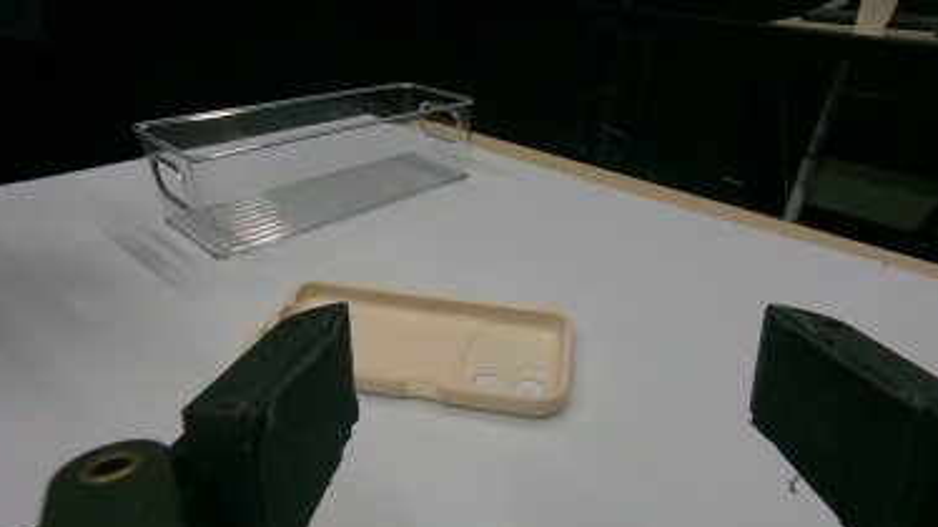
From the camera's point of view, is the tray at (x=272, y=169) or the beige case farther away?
The tray.
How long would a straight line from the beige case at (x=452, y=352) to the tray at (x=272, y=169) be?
19.8 cm.
